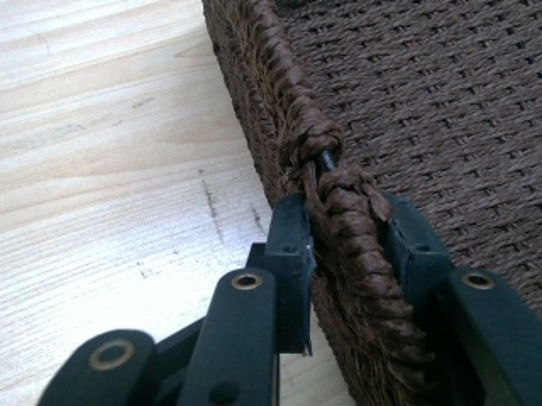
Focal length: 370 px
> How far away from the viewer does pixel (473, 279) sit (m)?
0.070 meters.
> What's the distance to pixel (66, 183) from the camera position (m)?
0.210 meters.
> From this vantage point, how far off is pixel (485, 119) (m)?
0.199 meters.
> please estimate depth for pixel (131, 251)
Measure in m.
0.196 meters.
